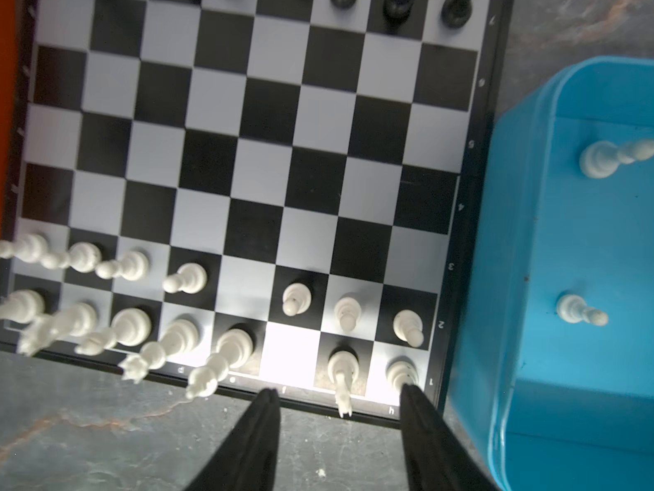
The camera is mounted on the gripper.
Lining up the fingers on the white chessmen means moving them 0.08 metres to the left and 0.00 metres up.
Measured along the approach axis, the fingertips are short of the white pawn by 0.06 metres.
The tool-frame vertical offset from the gripper line to the white bishop comes out to 0.06 metres up.
You point straight at the blue tray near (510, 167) after moving 0.08 metres to the right and 0.06 metres up.
The arm's lateral step to align the jaws with the white bishop is 0.15 metres to the right.
Projected onto the approach axis, the distance from the fingertips to the white knight comes to 0.04 metres.
For the jaws to reach the board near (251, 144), they need to travel 0.05 metres to the left, 0.06 metres up and 0.10 metres forward.
The fingertips would draw level with the white chessmen after a forward move of 0.07 metres.
